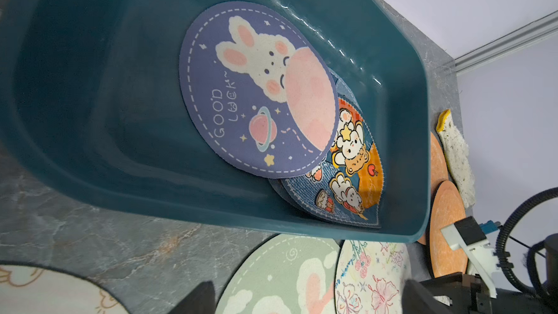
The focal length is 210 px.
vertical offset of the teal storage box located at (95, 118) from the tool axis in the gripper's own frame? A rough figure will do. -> Up 2 in
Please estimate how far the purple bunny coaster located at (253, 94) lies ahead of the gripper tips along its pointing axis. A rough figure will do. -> 6 in
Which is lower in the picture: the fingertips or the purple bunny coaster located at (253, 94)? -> The fingertips
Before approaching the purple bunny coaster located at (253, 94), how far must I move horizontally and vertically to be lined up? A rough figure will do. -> Left 2 in, up 2 in
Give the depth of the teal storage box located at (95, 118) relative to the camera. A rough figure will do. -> 6 in
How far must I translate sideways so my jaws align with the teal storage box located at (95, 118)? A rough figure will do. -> Left 6 in
